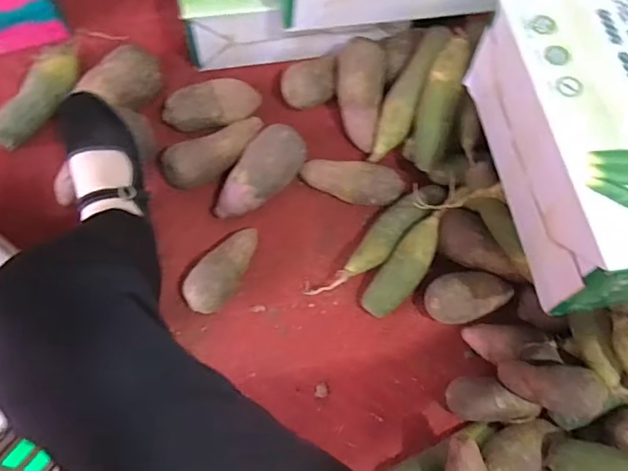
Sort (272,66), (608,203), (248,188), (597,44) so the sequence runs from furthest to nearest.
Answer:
(272,66), (248,188), (597,44), (608,203)

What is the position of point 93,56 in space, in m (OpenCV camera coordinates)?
(-0.336, -0.269, 0.805)

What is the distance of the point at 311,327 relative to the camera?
2.491 feet

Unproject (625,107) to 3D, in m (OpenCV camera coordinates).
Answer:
(0.328, -0.132, 0.520)

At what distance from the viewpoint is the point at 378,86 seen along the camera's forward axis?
2.534 feet

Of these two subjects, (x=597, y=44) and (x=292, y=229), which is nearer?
(x=597, y=44)

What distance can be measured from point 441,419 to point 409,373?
3.29 inches

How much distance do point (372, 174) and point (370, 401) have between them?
349mm

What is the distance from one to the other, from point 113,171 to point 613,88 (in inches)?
23.60

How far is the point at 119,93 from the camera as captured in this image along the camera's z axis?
0.74 m

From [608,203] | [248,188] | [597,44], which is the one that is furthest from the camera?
[248,188]

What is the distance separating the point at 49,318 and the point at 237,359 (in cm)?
42.1

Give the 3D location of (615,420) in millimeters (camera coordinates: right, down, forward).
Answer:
(411, 253, 634)

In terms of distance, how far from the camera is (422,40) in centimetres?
78.3

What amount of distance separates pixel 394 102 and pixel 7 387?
24.67 inches

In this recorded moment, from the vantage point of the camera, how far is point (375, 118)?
78.6 centimetres

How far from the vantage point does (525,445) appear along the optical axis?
2.099 ft

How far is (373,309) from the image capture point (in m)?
0.73

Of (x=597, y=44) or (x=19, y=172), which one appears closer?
(x=597, y=44)

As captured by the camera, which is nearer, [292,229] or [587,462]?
[587,462]

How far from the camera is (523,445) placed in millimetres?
642

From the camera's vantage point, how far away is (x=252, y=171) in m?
0.73

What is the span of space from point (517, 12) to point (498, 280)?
0.36m
